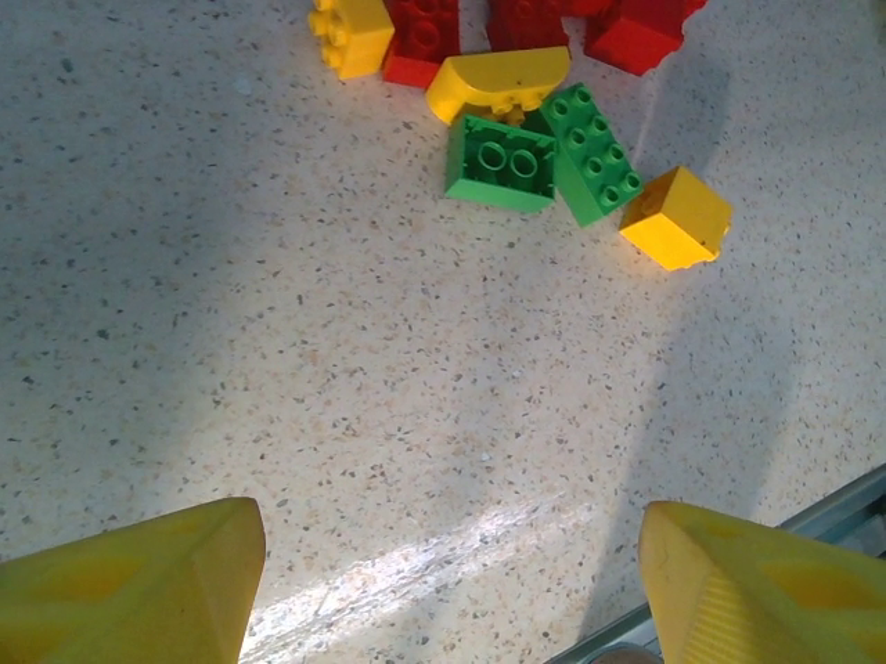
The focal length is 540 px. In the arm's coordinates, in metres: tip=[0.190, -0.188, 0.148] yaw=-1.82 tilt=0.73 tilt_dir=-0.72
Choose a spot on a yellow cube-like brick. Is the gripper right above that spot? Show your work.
Yellow cube-like brick: at (676, 217)
Going straight down, the gripper lands at: (324, 464)
Gap right in the picture ~ 0.158 m
Gap up in the picture ~ 0.116 m
Picture right, in the arm's axes = (cos(yaw), sin(yaw)) = (cos(-1.82), sin(-1.82)) = (-0.247, -0.969)
Picture up, in the arm's axes = (-sin(yaw), cos(yaw)) = (0.969, -0.247)
Move = gap right * picture right + gap up * picture up = 0.158 * (-0.247, -0.969) + 0.116 * (0.969, -0.247) = (0.073, -0.182) m
Goal = tip + move = (0.190, -0.188) + (0.073, -0.182) = (0.263, -0.370) m
Length of the move = sqrt(0.073**2 + (-0.182)**2) = 0.196 m
Lined up (within 0.02 m)? 0.196 >= 0.02, so no
